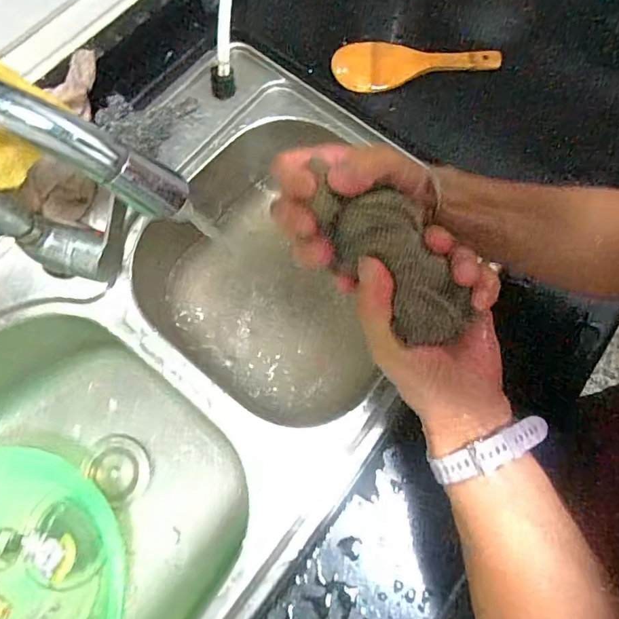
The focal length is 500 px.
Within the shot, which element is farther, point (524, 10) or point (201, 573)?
point (524, 10)

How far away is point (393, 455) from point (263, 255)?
319 millimetres

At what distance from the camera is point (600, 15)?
0.763m

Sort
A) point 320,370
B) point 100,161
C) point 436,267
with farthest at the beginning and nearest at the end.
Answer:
point 320,370 > point 436,267 > point 100,161

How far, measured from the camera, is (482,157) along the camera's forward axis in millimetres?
1047

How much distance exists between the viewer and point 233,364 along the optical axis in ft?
2.068

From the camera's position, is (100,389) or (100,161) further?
(100,389)

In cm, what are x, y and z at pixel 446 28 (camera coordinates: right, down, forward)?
(21.5, -44.1, 72.0)

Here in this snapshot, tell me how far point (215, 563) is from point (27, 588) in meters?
0.217

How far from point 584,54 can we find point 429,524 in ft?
2.721

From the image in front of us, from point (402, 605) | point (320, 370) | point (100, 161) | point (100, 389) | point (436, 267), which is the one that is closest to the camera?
point (100, 161)

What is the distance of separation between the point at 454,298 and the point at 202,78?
0.438 m

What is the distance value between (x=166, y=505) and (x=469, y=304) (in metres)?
0.508

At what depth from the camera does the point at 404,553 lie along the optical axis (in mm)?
449

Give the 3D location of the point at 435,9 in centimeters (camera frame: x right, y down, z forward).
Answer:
(18.7, -44.6, 68.0)

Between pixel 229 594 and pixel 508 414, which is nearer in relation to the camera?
pixel 508 414

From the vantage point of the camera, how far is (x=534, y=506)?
304 mm

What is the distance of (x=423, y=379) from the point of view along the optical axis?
32.8 cm

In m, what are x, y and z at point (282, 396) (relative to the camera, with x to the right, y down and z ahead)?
(-0.032, 0.100, 0.619)

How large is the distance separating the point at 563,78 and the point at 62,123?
0.926 m

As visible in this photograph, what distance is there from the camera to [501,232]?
0.376 meters

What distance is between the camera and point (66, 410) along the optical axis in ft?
2.253

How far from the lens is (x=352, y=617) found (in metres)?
0.440
